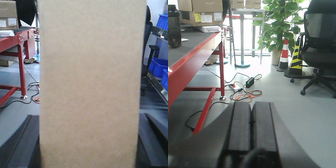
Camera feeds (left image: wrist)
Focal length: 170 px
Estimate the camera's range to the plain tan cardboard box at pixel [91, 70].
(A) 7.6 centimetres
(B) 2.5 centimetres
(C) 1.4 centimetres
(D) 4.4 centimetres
A
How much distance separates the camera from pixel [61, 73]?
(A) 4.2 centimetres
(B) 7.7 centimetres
B
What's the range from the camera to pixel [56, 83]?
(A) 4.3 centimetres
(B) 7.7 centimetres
B
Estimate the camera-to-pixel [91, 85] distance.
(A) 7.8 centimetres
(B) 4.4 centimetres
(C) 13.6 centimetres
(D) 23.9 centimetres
A
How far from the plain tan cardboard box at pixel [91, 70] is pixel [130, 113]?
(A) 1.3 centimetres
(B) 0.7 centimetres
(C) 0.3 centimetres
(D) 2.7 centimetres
D
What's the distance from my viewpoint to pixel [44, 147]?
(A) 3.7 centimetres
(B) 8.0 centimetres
B
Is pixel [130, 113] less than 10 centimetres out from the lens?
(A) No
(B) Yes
B
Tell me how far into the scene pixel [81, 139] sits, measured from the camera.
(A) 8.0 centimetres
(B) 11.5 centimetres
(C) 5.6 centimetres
A
